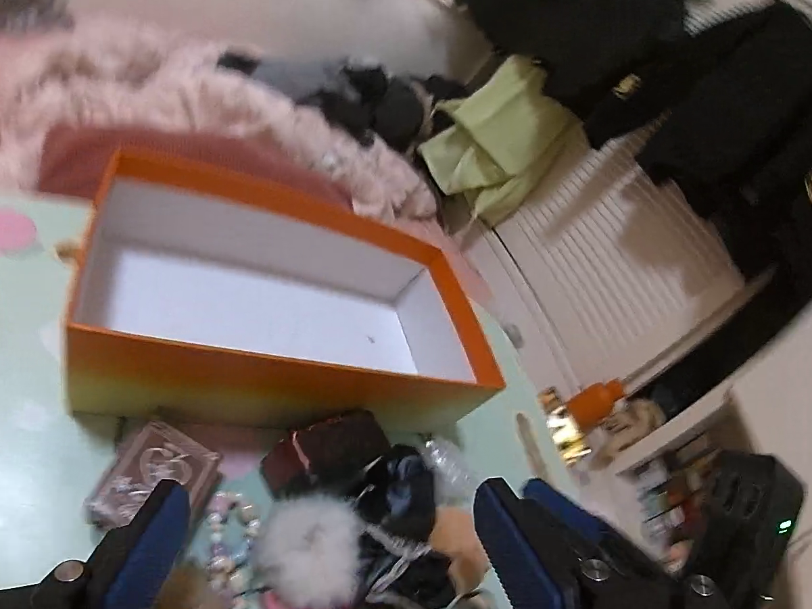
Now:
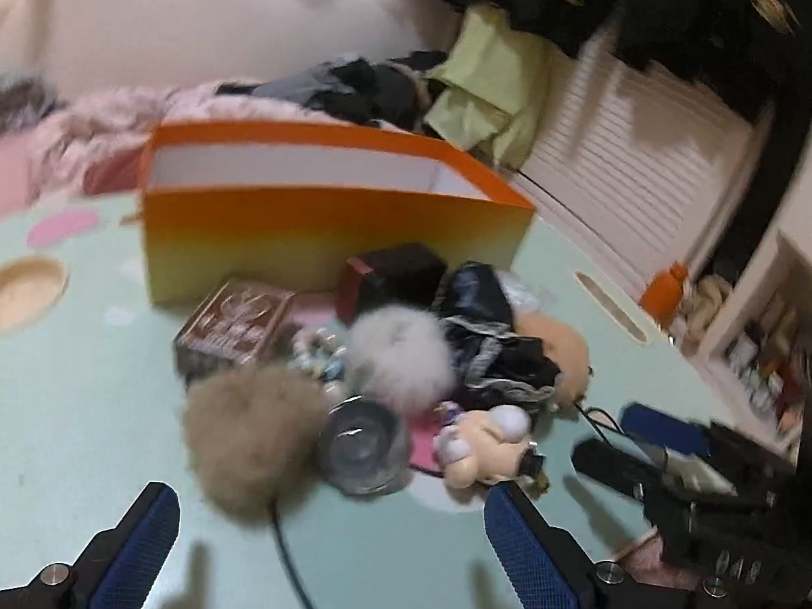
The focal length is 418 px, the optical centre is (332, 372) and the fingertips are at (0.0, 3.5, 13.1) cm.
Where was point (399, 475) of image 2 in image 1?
out of view
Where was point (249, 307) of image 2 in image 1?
[170, 470]
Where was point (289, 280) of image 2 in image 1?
[222, 417]
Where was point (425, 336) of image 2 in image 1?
[341, 543]
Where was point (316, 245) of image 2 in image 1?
[257, 398]
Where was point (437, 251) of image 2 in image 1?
[382, 422]
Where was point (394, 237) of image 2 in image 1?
[343, 400]
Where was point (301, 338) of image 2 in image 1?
[219, 504]
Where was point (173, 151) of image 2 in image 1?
[136, 186]
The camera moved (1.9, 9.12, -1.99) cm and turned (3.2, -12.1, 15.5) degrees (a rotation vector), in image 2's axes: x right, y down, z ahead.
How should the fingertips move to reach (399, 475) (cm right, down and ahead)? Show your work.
In image 1: out of view, so can't triangulate
Depth ≈ 16.6 cm
Right of the camera = (x − centre x) × depth / focal length = (399 − 332) × 16.6 / 418 = 2.7 cm
Down from the camera = (y − centre y) × depth / focal length = (475 − 372) × 16.6 / 418 = 4.1 cm
From the fingertips = (right, down, depth) − fingertips = (2.7, 4.1, 16.6) − (0.0, 3.5, 13.1) = (2.7, 0.6, 3.5) cm
Between the fingers? no
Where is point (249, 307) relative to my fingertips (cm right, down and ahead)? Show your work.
In image 1: (170, 470)
Lens distortion: small
With the camera's turn undone = (170, 470) rotated by (-3.2, 12.1, -15.5) degrees = (296, 516)
Shift in y = 516 − 307 = 209 px
Pixels from centre = 516 − 372 = 144 px
Depth = (focal length × move down − pixels from centre × move ahead) / shift = (418 × 9.12 − 144 × (-1.99)) / 209 = (3812.16 − (-286.56)) / 209 = 4098.72 / 209 = 19.6 cm
Right of the camera = (x − centre x) × depth / focal length = (249 − 332) × 19.6 / 418 = -3.9 cm
Down from the camera = (y − centre y) × depth / focal length = (307 − 372) × 19.6 / 418 = -3.0 cm
From the fingertips = (right, down, depth) − fingertips = (-3.9, -3.0, 19.6) − (0.0, 3.5, 13.1) = (-3.9, -6.5, 6.5) cm
Between the fingers? no
